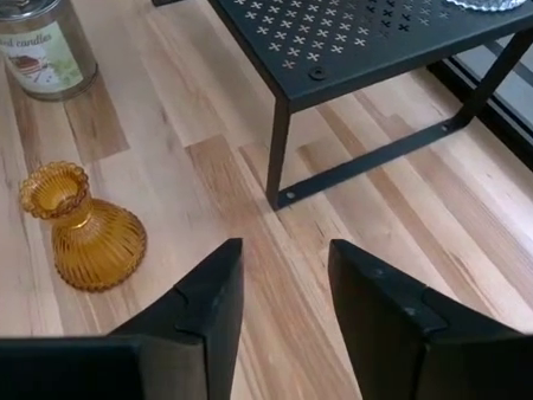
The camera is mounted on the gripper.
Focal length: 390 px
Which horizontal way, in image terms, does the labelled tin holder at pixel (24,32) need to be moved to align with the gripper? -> right
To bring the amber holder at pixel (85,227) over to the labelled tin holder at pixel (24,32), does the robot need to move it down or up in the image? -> up
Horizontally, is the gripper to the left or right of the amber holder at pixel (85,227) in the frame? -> right
